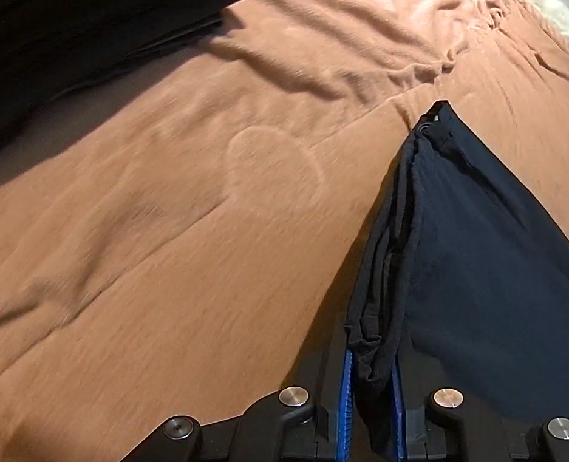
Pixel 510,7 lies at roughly 51cm from the camera.
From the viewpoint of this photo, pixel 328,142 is 21cm away.
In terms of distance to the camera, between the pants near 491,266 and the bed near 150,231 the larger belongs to the pants.
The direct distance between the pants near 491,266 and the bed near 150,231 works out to 16cm.
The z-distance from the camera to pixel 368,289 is 14cm.
